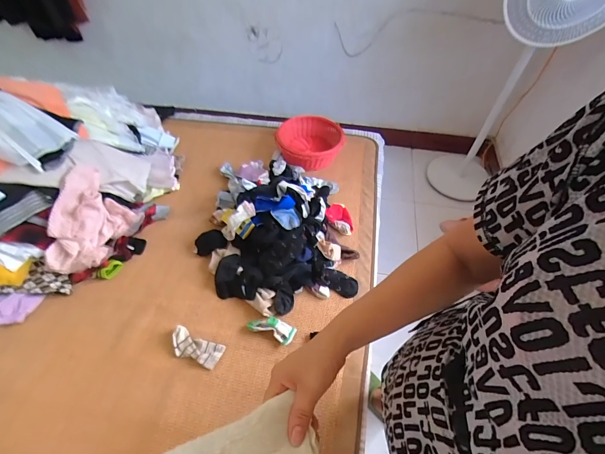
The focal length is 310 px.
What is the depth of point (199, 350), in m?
0.821
